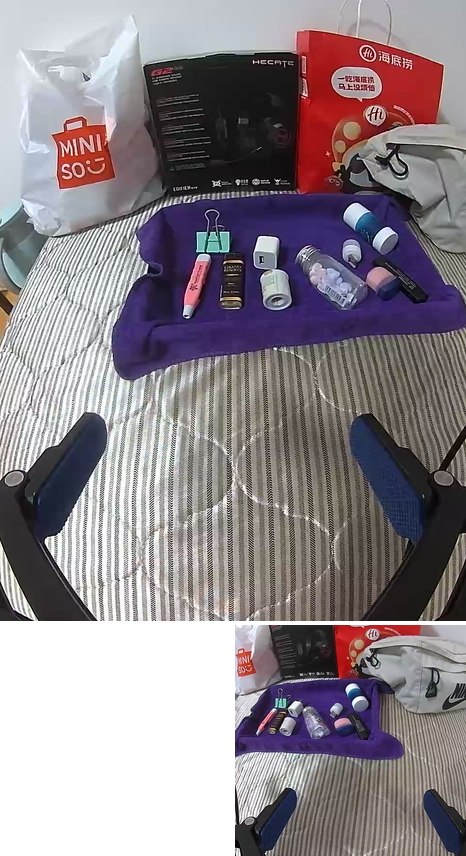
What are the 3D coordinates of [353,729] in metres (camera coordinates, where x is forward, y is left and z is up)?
(0.302, -0.006, 0.022)

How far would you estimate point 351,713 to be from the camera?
1.069 ft

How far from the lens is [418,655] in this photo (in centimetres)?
23.5

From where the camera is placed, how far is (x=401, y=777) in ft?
0.80

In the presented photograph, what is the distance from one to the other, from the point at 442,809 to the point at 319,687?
15.64 inches

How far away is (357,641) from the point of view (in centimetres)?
33.0

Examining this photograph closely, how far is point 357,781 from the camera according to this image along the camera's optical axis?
24.7cm

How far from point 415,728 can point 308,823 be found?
0.950 ft

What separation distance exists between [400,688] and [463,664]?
0.636 ft

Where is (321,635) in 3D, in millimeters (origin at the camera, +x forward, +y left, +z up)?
(343, 88, 300)

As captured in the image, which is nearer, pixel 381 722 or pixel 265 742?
pixel 265 742

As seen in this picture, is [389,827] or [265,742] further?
[265,742]

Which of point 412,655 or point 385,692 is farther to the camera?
point 385,692

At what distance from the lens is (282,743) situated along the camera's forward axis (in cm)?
26.8

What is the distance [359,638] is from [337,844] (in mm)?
449

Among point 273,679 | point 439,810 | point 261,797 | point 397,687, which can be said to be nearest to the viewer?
point 439,810

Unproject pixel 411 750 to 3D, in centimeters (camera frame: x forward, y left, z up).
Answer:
(27.8, -12.1, -1.8)

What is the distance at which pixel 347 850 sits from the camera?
0.18 m

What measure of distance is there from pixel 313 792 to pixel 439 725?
1.029 ft

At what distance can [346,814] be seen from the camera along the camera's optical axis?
0.21 meters

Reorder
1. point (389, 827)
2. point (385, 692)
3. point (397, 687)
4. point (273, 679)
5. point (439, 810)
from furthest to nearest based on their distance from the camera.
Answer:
point (273, 679) → point (385, 692) → point (397, 687) → point (389, 827) → point (439, 810)

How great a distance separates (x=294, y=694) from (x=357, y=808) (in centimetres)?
35.2

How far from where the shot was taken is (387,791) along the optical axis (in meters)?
0.23
